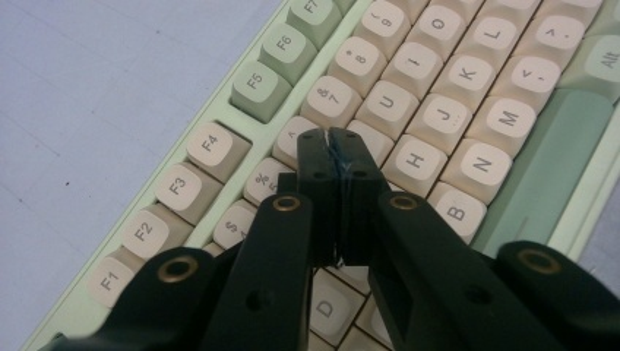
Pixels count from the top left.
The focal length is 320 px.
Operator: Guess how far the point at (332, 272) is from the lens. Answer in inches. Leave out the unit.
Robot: 4
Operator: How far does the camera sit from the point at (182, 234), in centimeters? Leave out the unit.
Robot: 11
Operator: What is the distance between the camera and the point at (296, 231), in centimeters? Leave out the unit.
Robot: 7
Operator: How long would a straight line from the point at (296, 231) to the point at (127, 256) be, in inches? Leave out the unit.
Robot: 3
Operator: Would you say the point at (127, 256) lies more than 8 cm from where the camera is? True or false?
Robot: true
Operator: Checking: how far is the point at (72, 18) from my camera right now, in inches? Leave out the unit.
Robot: 8
